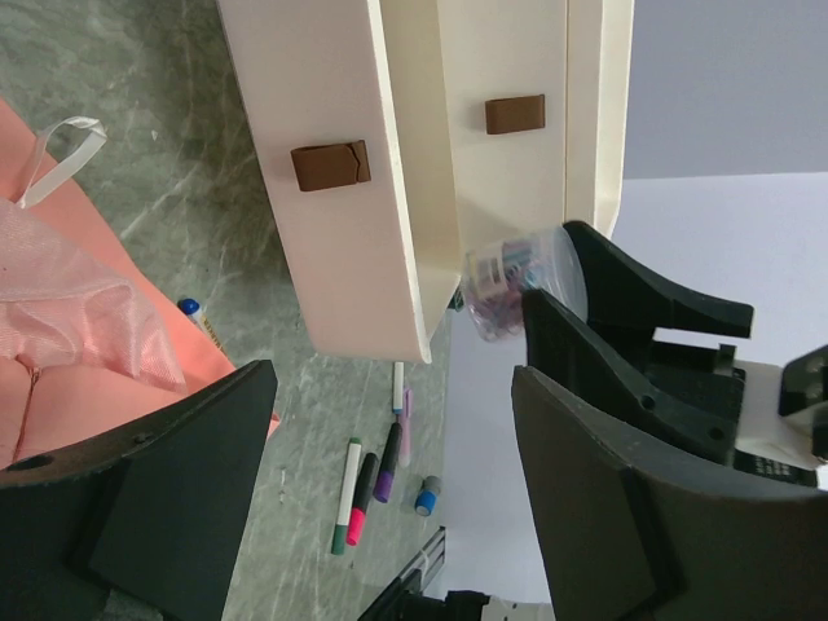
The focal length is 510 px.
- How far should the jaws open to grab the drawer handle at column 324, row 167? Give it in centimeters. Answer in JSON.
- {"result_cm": 2.0}
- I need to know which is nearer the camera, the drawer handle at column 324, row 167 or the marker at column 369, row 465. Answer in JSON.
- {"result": "drawer handle"}
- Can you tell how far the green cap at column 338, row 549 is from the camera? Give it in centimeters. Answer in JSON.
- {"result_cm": 53.7}
